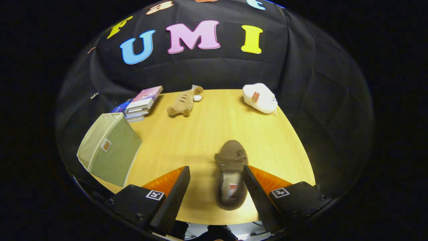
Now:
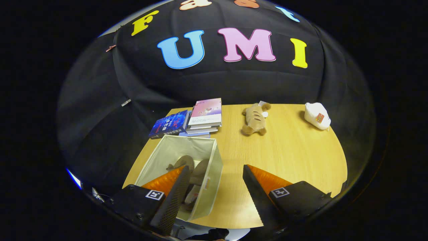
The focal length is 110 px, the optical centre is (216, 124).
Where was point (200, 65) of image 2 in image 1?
[149, 59]
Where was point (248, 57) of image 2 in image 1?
[191, 47]
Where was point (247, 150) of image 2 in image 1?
[166, 130]
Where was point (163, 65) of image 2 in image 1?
[121, 61]
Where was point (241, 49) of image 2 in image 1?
[184, 41]
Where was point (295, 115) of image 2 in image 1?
[235, 99]
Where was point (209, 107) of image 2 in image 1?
[147, 94]
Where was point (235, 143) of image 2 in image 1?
[159, 124]
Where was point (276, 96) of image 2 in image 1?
[222, 82]
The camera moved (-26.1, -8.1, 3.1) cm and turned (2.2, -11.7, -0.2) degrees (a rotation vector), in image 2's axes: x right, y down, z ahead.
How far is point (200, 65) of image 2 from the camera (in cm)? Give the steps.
In image 1: (149, 59)
Lens distortion: too large to triangulate
Depth by eye ≈ 62.6 cm
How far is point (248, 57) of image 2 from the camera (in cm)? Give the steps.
In image 1: (191, 47)
Lens distortion: too large to triangulate
Depth by eye ≈ 55.6 cm
